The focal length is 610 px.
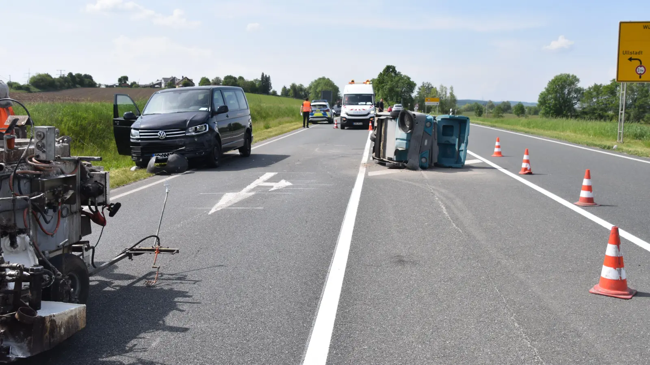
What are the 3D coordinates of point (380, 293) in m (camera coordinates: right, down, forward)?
(0.48, 0.96, 5.29)

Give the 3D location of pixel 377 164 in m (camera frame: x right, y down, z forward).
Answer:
(1.34, -0.45, 15.73)

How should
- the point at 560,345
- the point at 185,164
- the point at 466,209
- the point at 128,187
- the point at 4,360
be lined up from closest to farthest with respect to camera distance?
the point at 4,360, the point at 560,345, the point at 466,209, the point at 128,187, the point at 185,164

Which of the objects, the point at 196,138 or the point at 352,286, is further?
the point at 196,138

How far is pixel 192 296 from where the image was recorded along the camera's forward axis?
5.20m

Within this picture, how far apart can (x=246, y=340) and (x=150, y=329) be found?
2.47 feet

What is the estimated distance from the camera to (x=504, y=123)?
5388 centimetres

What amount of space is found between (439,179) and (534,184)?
193cm

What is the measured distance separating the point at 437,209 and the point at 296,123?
3419cm

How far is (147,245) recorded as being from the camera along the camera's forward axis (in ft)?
22.8

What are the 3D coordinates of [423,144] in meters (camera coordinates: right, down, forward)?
(2.37, -0.91, 14.75)

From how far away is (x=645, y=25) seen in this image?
81.9ft

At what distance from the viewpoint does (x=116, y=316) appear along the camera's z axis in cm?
471

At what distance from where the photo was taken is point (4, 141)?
4469mm

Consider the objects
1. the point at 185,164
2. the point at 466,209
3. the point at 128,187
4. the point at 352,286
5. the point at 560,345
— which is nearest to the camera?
the point at 560,345

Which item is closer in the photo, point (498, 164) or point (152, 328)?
point (152, 328)

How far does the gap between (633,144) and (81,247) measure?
24.7 metres

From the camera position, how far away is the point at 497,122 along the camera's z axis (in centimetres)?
5641

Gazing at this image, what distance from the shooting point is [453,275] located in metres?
5.83

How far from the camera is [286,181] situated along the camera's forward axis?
1248 centimetres

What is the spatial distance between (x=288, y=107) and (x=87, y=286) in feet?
192

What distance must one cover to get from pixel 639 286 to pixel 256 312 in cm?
346

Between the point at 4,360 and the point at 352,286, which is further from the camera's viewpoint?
the point at 352,286
